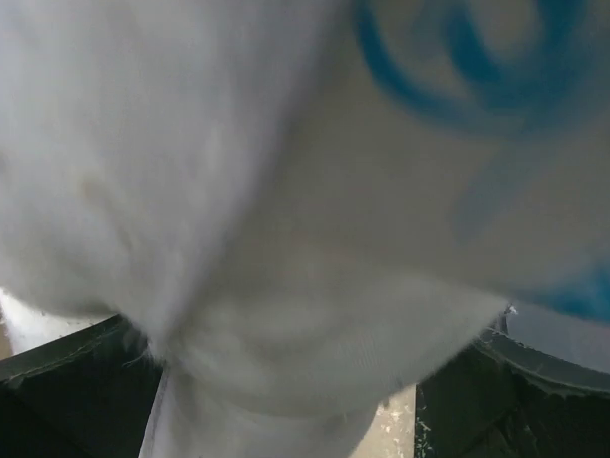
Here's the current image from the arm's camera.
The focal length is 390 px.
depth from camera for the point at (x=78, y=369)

around 85 millimetres

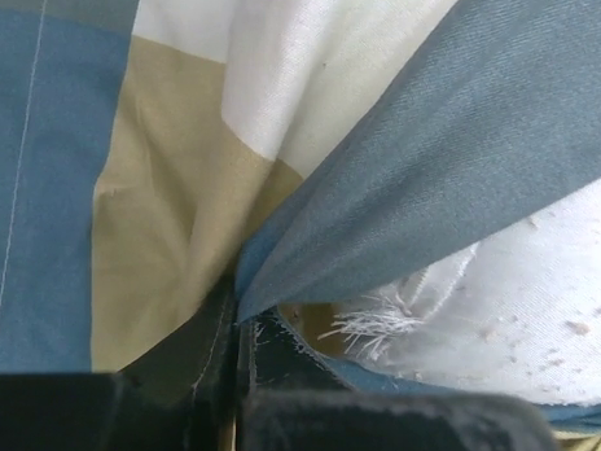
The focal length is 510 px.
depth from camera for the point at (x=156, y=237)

around 147 millimetres

